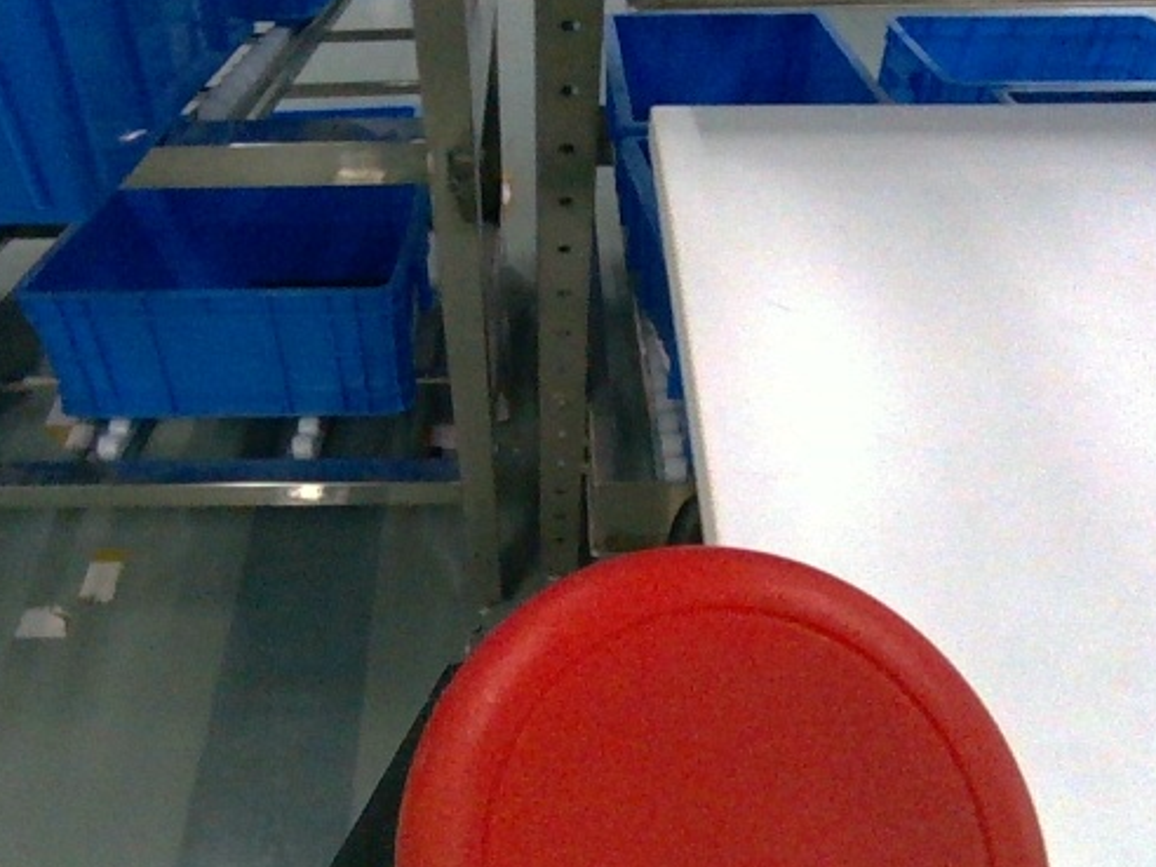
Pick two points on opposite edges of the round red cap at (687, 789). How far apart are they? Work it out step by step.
Real size ≈ 4.2 cm
Endpoints: (405, 789), (1025, 789)
Apparent size = 1025 − 405 = 620 px
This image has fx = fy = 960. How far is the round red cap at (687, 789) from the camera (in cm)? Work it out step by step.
Distance from the camera = focal length × real size ÷ apparent size = 960 × 4.2 ÷ 620 = 6.5 cm
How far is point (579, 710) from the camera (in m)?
0.064
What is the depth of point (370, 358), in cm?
107.2
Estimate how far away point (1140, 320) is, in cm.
48.8
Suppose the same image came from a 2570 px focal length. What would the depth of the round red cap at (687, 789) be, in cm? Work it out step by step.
Distance from the camera = focal length × real size ÷ apparent size = 2570 × 4.2 ÷ 620 = 17.4 cm
